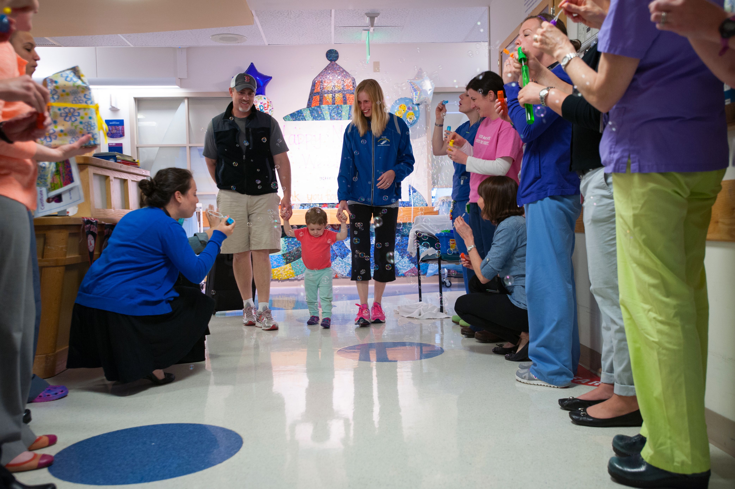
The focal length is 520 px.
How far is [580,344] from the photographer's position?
95.0 inches

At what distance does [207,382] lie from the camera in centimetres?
229

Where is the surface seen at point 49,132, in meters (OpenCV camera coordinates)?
(-0.97, -0.34, 1.59)

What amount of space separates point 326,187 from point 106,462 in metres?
5.74

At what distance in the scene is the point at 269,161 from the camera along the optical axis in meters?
3.62

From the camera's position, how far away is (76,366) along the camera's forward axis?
2.16m

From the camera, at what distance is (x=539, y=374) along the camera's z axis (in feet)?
7.03

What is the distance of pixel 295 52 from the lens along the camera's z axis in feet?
23.5

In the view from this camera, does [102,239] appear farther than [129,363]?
Yes

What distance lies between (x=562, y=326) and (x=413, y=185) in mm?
4961

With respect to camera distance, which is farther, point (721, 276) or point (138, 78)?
point (138, 78)

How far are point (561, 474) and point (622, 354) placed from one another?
46cm

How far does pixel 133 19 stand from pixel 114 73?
279cm

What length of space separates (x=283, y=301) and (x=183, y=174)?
9.27 ft

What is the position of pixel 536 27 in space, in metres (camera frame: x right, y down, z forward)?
(0.61, -0.78, 1.88)

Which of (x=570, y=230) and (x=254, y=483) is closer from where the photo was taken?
(x=254, y=483)

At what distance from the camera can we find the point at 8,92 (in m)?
1.12

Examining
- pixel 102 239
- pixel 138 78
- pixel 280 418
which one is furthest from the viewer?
pixel 138 78

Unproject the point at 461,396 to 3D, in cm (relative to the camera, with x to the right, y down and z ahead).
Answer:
(36, 58, 201)

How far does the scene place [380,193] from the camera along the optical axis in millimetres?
3578

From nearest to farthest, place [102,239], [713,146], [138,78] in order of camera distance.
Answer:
1. [713,146]
2. [102,239]
3. [138,78]

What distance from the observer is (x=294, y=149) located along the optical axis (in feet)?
23.1

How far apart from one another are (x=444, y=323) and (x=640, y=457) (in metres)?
2.45
